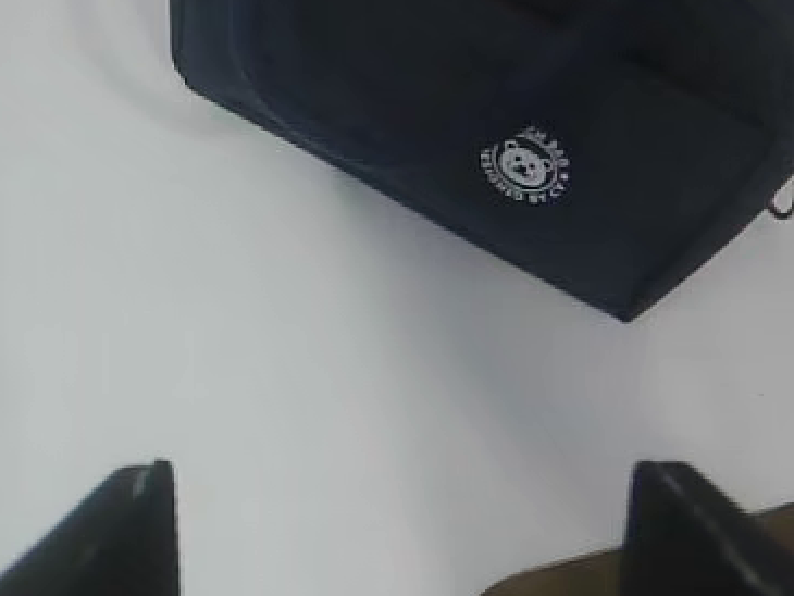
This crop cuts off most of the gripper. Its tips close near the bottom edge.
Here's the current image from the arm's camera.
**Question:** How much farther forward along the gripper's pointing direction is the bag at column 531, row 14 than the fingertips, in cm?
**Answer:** 24.6 centimeters.

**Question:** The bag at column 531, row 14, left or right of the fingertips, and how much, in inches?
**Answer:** 1.7 inches to the right.

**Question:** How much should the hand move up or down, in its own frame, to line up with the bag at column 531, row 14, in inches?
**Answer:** 1.0 inches up.

